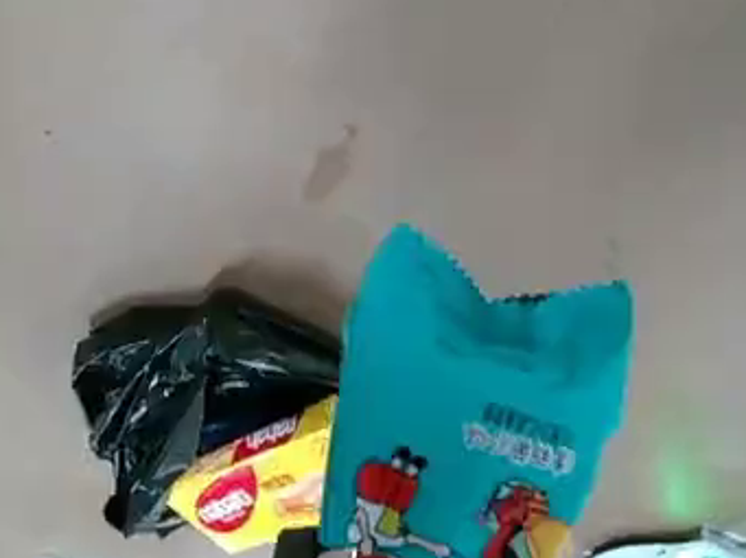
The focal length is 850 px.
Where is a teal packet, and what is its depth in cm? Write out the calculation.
Pixel: (478, 414)
Endpoints: (339, 402), (595, 468)
Apparent size = √((595 − 339)² + (468 − 402)²) = 264 px
Real size ≈ 4.3 cm
Distance from the camera = focal length × real size ÷ apparent size = 850 × 4.3 ÷ 264 = 13.8 cm
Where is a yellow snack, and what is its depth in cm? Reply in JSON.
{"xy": [254, 486], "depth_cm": 72.3}
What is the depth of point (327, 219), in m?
0.60
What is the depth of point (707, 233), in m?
0.57
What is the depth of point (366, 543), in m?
0.14
